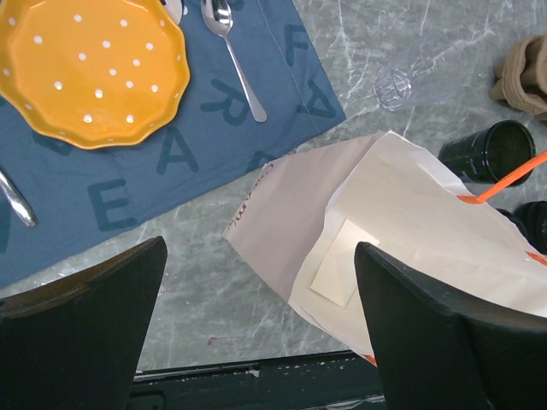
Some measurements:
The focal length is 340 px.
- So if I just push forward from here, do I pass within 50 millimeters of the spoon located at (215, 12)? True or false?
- false
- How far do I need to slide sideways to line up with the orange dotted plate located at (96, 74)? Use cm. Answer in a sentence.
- The left/right gap between the gripper fingers and the orange dotted plate located at (96, 74) measures 19.6 centimeters to the left.
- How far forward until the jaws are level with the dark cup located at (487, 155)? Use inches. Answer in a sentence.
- Projected onto the approach axis, the distance from the fingertips to the dark cup located at (487, 155) comes to 9.7 inches.
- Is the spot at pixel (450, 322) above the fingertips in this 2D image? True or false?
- False.
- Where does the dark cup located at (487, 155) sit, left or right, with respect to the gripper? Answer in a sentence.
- To center on the dark cup located at (487, 155), the arm must translate right.
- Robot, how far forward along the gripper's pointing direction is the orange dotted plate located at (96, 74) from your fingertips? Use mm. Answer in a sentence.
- Measured along the approach axis, the fingertips are short of the orange dotted plate located at (96, 74) by 268 millimeters.
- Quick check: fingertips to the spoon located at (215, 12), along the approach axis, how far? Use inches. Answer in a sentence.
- The along-axis distance from the fingertips to the spoon located at (215, 12) works out to 13.9 inches.
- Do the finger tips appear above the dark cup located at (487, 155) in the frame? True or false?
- False.
